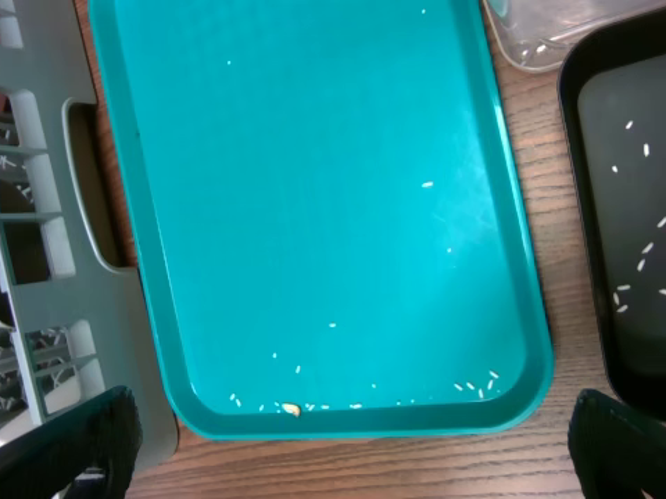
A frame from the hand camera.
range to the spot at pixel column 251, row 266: 0.345 m.
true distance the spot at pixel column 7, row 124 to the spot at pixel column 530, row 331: 0.398 m.
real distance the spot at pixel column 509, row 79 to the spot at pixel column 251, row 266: 0.218 m.
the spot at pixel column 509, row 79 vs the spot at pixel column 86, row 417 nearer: The spot at pixel column 86, row 417.
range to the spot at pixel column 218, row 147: 0.351 m.
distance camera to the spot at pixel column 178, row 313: 0.385 m.
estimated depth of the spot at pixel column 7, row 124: 0.347 m.
